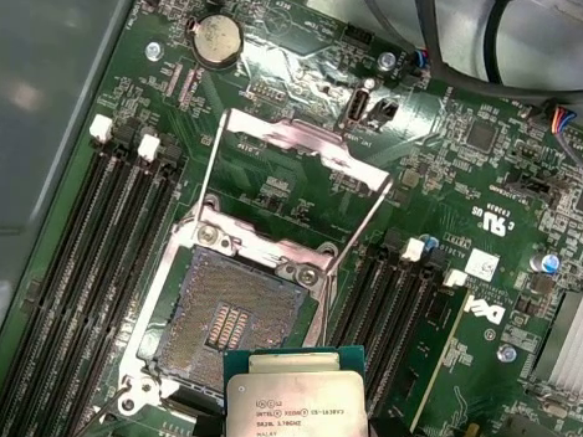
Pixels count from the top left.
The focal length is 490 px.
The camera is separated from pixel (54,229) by 20.4 cm.
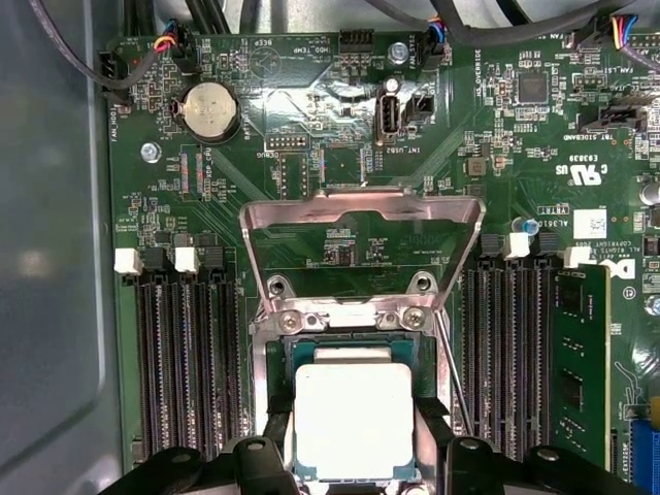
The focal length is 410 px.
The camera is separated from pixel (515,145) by 15.6 cm.
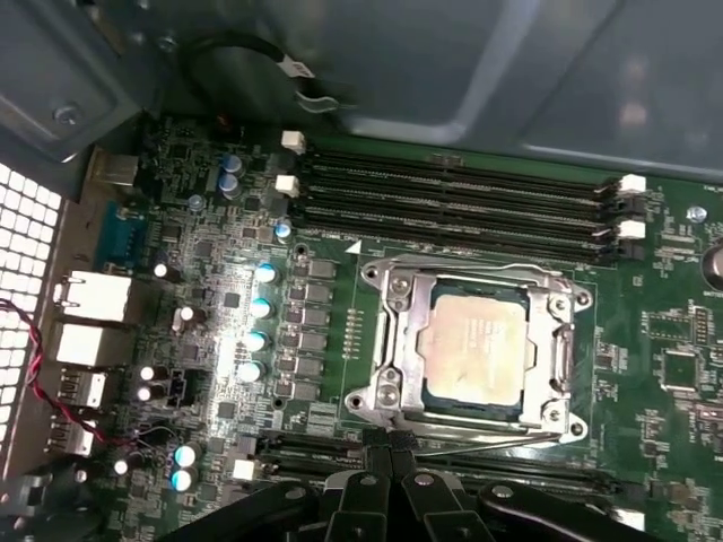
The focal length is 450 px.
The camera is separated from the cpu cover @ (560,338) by 18.9 cm.
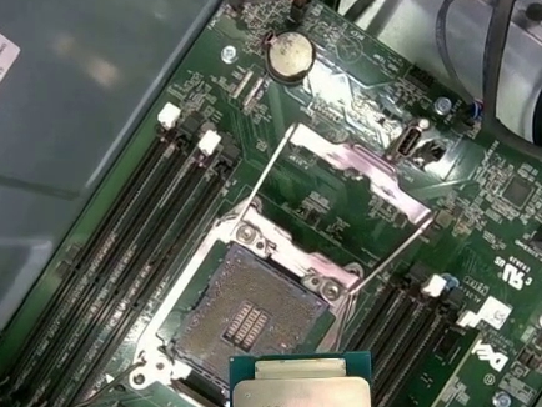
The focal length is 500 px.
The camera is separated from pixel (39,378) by 21.8 cm.
